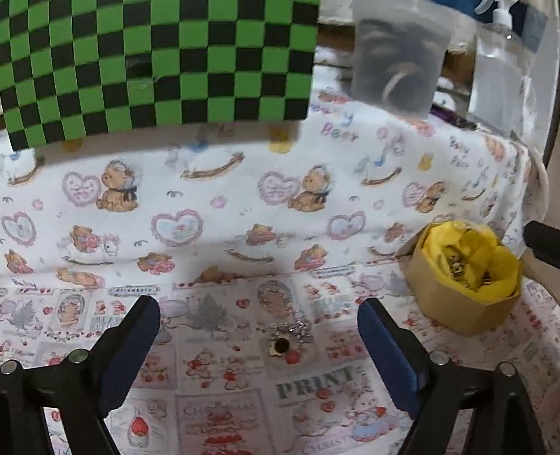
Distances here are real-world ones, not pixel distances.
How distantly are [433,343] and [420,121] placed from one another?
180mm

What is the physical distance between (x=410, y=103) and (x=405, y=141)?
39 mm

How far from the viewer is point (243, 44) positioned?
0.108 meters

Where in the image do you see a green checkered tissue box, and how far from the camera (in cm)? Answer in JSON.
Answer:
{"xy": [159, 41], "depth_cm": 9.5}

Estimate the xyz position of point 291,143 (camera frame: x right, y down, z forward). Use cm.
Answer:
(0.8, -5.3, 16.9)

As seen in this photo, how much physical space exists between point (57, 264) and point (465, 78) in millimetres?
523

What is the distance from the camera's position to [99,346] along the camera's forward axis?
67 mm

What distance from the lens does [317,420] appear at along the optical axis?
13.9 centimetres

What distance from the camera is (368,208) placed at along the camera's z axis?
0.221 metres

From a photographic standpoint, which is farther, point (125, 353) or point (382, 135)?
point (382, 135)

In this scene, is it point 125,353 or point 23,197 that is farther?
point 23,197

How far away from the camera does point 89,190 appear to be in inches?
5.68

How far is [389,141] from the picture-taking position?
0.188 m

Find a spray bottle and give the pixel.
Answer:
[498, 59]

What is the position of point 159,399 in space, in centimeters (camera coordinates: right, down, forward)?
(-7.2, 10.8, 13.5)

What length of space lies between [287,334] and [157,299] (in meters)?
0.105

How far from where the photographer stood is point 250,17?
3.92 inches

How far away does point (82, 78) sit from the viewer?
3.61 inches

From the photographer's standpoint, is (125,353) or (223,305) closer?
(125,353)

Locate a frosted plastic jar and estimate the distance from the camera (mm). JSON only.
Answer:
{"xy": [400, 54], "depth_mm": 170}
